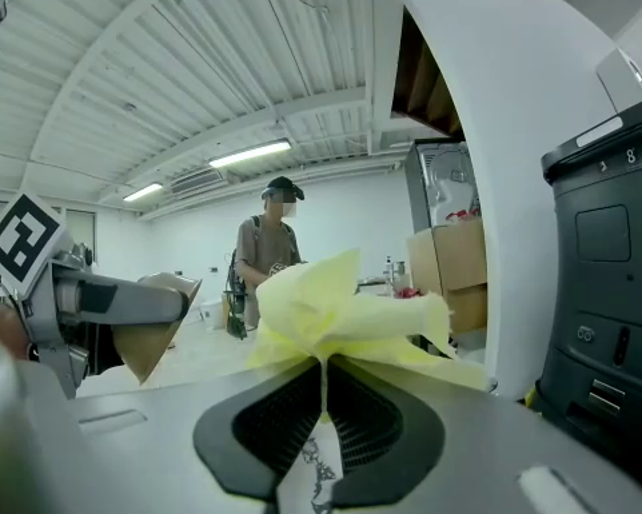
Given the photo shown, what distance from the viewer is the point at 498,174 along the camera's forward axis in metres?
0.548

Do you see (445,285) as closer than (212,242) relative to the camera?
Yes

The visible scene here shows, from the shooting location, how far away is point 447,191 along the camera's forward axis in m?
1.371

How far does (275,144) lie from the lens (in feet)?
7.479

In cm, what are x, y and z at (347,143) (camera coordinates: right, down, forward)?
(40.8, -178.2, 290.1)

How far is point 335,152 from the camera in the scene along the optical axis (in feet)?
10.406

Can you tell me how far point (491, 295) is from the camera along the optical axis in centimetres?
61.4

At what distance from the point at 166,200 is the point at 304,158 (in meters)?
2.887

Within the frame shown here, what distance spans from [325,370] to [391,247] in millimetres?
3367

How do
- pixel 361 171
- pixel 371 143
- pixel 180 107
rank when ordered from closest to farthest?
pixel 180 107 → pixel 371 143 → pixel 361 171

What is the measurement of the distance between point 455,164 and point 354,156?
84.16 inches

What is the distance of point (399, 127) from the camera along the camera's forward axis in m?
2.182

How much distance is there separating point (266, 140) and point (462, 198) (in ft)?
8.438

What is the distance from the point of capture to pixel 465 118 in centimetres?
60.8

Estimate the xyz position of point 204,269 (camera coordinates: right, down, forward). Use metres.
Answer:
(-2.311, 0.238, 3.725)

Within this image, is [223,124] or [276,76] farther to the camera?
[223,124]

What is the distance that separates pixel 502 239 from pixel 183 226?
4.715m

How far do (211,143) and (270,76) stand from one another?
117.0 cm

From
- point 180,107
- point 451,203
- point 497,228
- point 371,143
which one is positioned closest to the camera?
point 497,228

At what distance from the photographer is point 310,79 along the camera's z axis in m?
1.656

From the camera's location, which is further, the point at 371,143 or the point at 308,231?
the point at 308,231

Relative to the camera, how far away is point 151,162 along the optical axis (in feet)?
7.779

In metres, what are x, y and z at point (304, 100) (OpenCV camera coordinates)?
(-0.191, -1.730, 1.909)
